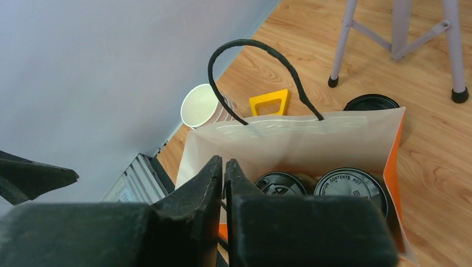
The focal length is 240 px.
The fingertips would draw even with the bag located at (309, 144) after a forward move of 8.1cm.
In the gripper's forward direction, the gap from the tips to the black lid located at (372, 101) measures 21.8cm.
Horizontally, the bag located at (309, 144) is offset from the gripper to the right.
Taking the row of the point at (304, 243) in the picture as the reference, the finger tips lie above it.
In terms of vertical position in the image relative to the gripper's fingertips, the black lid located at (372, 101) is further up.
